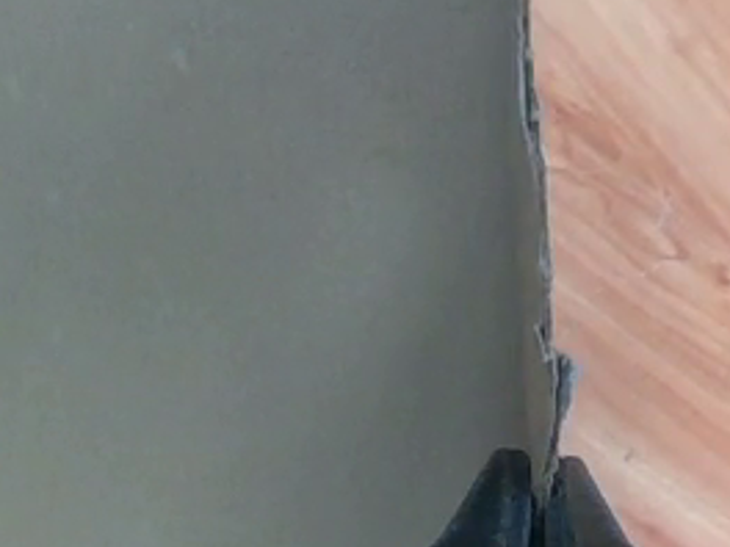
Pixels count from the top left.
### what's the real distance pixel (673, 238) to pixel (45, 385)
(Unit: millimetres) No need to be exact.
~258 mm

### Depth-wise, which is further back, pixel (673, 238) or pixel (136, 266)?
Pixel (673, 238)

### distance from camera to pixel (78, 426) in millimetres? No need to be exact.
~272 mm

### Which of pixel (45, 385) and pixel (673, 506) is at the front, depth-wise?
Pixel (45, 385)

